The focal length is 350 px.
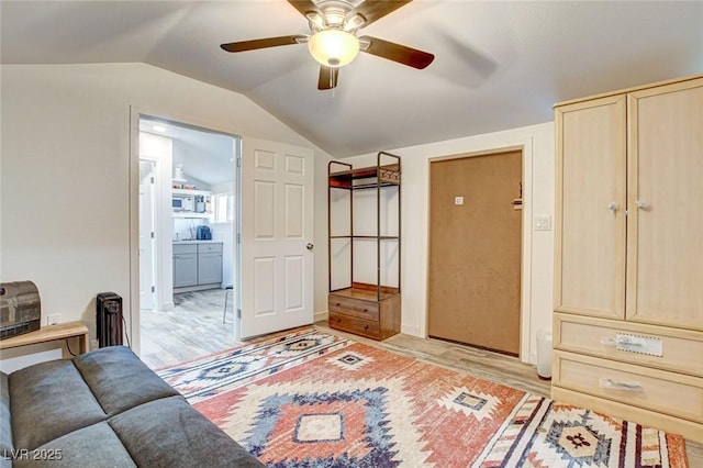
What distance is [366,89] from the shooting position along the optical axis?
3.04 meters

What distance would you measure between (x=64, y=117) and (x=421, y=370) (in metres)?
3.30

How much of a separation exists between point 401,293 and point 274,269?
4.70 ft

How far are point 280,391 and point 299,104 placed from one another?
2.60 meters

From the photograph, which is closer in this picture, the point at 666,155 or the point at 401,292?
the point at 666,155

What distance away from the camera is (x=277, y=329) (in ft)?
12.4

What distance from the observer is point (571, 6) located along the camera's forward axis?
1.89 m

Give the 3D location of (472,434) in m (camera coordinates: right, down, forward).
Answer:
(0.68, 1.12, 1.96)

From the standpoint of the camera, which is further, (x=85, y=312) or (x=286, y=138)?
(x=286, y=138)

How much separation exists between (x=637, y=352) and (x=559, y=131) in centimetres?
144

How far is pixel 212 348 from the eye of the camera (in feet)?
11.0

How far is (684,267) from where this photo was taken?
1949mm

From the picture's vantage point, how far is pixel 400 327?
392 cm

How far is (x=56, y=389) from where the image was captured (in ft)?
4.81

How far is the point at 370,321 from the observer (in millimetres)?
3660

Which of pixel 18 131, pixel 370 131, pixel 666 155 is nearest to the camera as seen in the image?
pixel 666 155

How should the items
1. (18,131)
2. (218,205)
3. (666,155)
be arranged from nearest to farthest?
(666,155) < (18,131) < (218,205)

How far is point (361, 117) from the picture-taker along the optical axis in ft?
11.4

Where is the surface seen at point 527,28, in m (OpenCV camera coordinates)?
(1.05, -1.22, 2.08)

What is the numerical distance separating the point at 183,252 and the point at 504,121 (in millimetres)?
5455

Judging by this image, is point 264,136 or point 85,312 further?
point 264,136

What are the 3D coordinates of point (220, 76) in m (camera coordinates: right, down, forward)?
(-1.16, -1.39, 3.10)

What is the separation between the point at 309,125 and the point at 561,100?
241cm
